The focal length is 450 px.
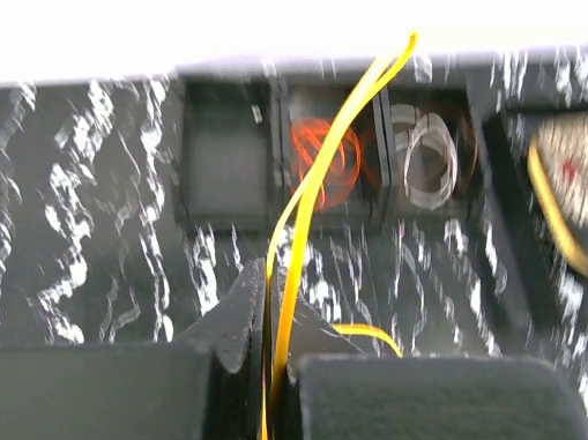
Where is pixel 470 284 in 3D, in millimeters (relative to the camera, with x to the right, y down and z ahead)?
(219, 80, 567)

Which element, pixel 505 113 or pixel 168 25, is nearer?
pixel 168 25

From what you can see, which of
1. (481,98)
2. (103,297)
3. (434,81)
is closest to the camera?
(103,297)

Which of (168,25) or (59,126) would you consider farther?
(59,126)

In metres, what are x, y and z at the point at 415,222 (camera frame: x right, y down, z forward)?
(0.145, 0.003, 0.545)

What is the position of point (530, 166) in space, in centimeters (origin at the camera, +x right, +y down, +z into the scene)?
(30.0, -6.8, 57.8)

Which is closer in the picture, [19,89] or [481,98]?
[19,89]

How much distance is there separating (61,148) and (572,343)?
2.231 feet

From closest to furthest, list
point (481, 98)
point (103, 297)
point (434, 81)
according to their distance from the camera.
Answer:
point (103, 297) < point (434, 81) < point (481, 98)

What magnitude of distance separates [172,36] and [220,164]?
164mm

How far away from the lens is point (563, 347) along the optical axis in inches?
21.88

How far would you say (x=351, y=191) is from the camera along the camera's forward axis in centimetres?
57.9

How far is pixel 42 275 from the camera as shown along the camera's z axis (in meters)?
0.509

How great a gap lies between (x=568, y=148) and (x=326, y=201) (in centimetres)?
32.8

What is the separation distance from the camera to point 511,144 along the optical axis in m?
0.557

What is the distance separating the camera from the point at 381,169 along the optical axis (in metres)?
0.514

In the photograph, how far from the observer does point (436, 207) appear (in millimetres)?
558

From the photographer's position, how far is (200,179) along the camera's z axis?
0.564 metres

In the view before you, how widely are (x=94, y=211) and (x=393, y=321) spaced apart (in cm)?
38.4

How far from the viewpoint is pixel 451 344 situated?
0.541 metres

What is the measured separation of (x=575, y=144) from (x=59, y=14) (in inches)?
25.62

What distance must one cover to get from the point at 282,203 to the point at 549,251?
354 millimetres

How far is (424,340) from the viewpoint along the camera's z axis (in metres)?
0.538
